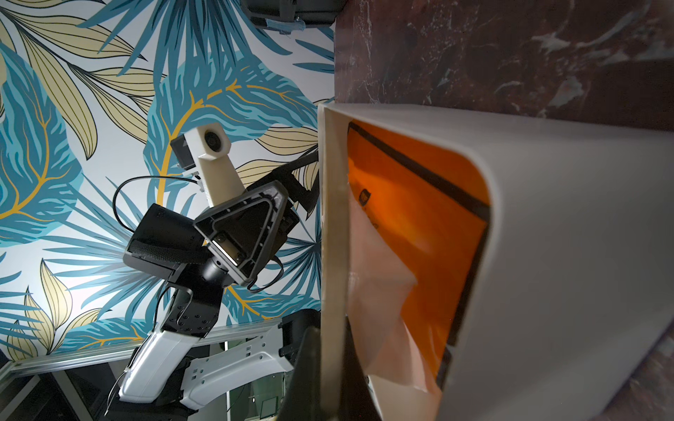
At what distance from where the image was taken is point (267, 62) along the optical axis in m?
0.553

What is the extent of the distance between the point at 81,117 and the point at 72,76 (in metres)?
0.074

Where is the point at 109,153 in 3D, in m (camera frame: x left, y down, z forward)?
(0.511, -0.114, 0.545)

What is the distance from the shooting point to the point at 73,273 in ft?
2.034

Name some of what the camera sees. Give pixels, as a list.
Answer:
- orange pack (419, 226)
- box (565, 254)

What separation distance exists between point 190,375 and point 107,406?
0.109m

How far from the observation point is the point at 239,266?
194 mm

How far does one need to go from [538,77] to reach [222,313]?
2.853 feet

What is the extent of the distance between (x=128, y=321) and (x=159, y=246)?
2.220ft

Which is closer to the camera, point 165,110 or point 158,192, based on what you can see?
point 165,110

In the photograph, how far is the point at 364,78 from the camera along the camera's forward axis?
356 mm

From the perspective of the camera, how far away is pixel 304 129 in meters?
0.619

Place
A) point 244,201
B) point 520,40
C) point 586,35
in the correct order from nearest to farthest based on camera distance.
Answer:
point 586,35 → point 520,40 → point 244,201

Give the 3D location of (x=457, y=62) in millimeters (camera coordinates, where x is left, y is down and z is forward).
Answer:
(-93, -99, 173)

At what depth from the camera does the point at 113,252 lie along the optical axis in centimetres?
62.3

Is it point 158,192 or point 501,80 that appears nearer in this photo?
point 501,80

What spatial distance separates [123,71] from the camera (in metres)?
0.502

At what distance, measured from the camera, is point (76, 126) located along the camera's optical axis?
515 mm
